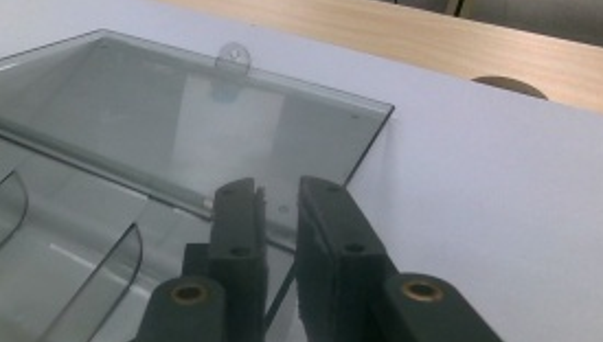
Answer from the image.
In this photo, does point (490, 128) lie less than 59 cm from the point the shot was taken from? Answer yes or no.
yes
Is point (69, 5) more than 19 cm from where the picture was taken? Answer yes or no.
yes
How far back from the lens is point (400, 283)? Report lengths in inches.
2.9 in
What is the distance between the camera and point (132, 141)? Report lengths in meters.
0.224 m
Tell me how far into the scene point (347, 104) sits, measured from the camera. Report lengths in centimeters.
25.2 cm
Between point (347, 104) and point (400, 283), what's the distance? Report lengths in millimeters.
187 mm
